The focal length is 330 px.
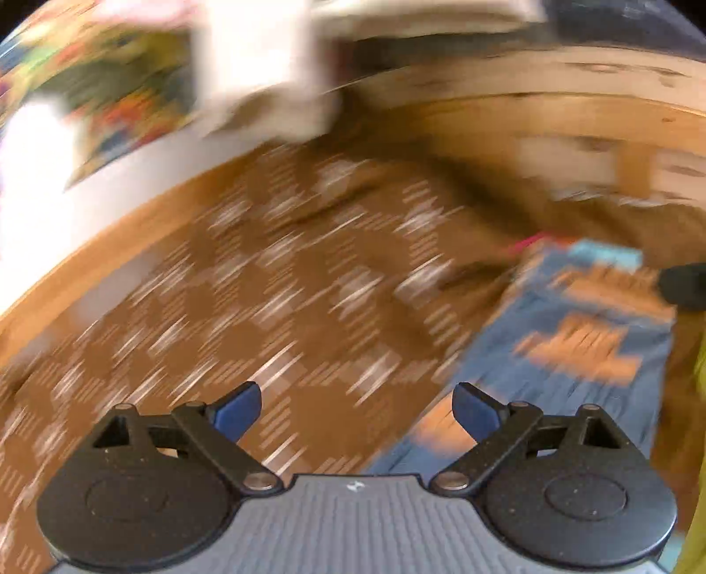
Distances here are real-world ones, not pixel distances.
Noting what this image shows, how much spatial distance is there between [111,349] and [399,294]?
0.337 meters

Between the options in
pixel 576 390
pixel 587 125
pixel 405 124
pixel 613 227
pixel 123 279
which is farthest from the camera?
pixel 405 124

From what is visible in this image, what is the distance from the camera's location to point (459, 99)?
0.384 m

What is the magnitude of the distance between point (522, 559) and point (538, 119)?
463mm

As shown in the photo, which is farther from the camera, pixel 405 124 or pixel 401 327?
pixel 405 124

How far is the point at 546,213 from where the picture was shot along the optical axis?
10.22 inches

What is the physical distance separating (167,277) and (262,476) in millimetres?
369

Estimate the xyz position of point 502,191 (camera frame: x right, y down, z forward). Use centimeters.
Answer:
(15.0, -11.5, 29.7)

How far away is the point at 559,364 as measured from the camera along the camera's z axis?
7.77 inches

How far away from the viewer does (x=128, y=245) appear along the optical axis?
36.0 cm

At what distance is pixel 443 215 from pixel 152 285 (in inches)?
13.76

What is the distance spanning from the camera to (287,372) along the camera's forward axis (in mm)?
242

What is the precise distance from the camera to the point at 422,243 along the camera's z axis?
0.866 ft

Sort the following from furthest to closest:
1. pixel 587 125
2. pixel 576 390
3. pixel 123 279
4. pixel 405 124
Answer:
pixel 405 124 > pixel 123 279 > pixel 587 125 > pixel 576 390

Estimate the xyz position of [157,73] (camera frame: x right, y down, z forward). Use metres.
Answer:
(-0.325, -0.377, 0.358)

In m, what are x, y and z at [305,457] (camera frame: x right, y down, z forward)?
(-0.035, 0.106, 0.208)

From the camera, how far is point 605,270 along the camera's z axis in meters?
0.204

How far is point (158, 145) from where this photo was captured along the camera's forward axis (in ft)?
1.331

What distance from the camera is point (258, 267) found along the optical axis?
1.092 feet

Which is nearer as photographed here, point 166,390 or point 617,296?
point 617,296

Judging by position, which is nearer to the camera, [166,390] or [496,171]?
[166,390]

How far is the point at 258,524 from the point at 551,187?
49.4cm

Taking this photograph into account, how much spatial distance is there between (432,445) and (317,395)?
0.091 m
